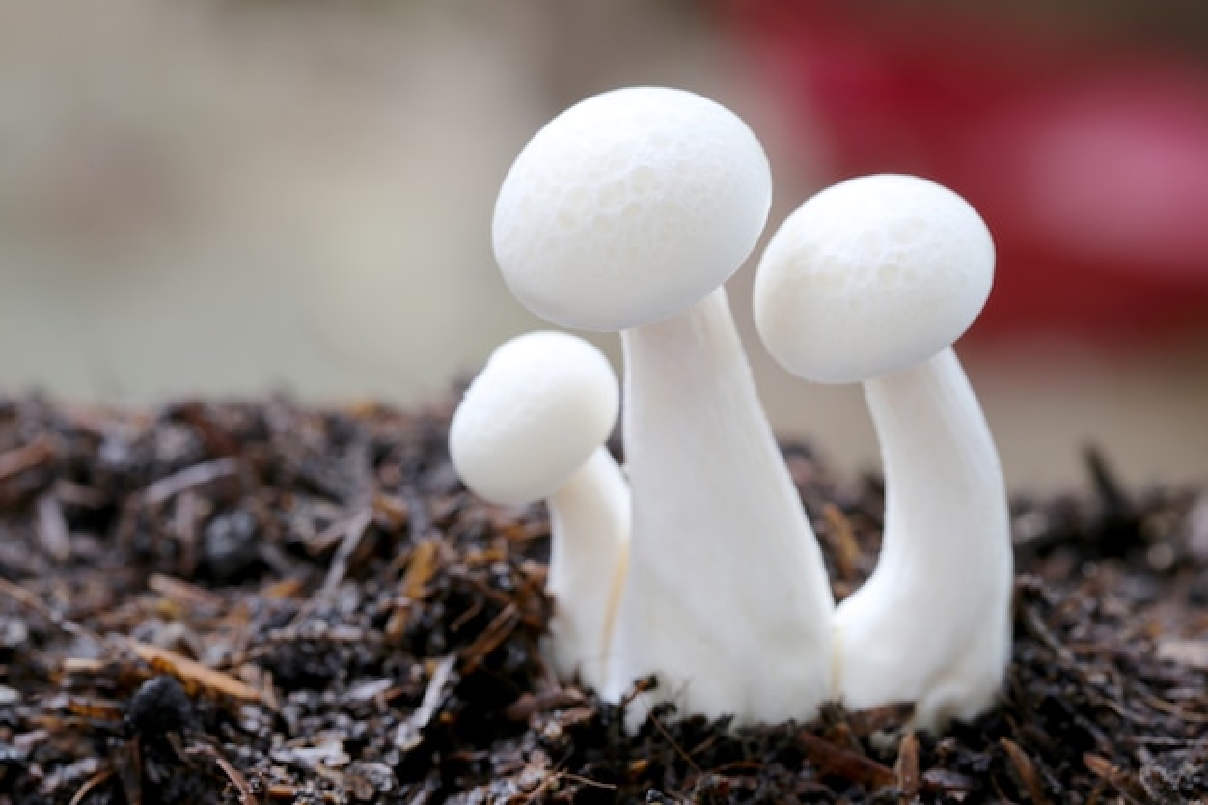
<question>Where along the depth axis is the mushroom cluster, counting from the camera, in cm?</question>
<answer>18.0 centimetres</answer>
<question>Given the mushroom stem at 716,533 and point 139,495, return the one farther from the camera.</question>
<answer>Point 139,495</answer>
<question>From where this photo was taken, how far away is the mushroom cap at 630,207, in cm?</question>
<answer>15.9 centimetres</answer>
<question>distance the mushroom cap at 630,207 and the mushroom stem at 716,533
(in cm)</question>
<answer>3.7 centimetres</answer>
